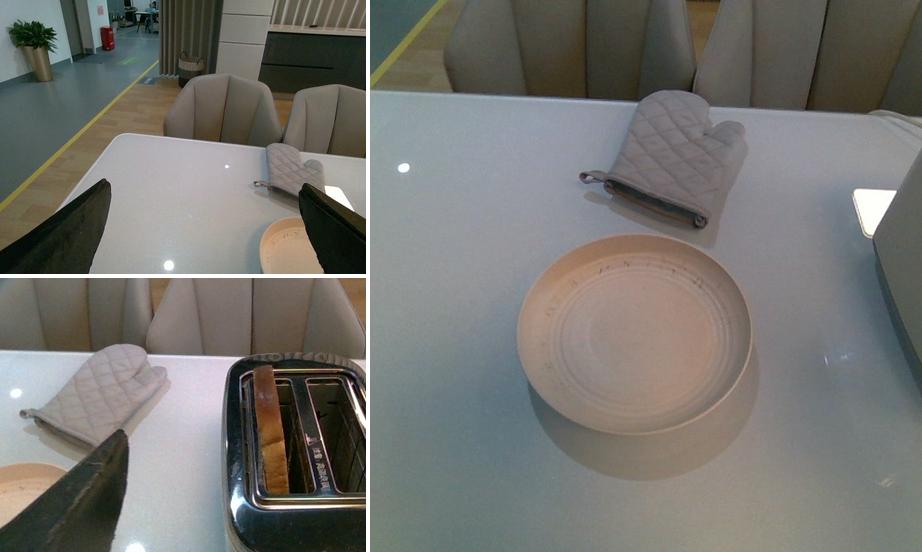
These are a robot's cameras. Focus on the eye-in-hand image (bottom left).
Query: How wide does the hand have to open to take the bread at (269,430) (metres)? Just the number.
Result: 0.021
